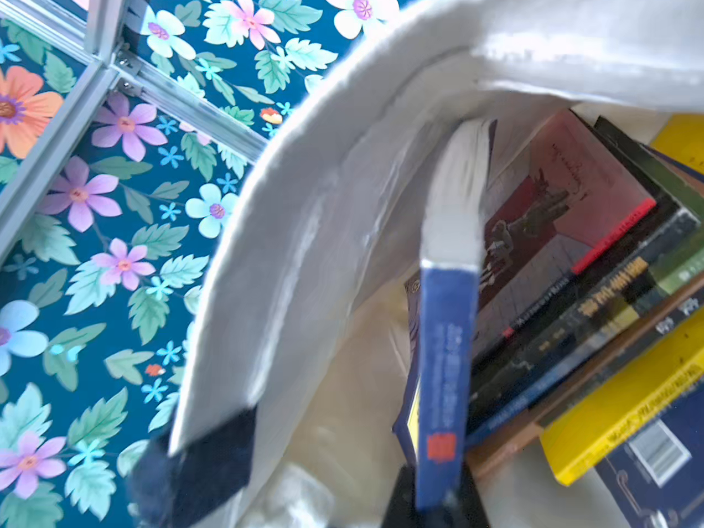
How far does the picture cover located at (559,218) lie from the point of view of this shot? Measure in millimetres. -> About 195 mm.
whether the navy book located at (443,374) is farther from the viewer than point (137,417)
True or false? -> False.
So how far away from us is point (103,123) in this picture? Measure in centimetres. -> About 63.0 cm.
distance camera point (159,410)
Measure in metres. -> About 0.622 m.
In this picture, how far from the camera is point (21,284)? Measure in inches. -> About 22.2 in.
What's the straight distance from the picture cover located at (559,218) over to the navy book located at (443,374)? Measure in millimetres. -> About 174 mm.
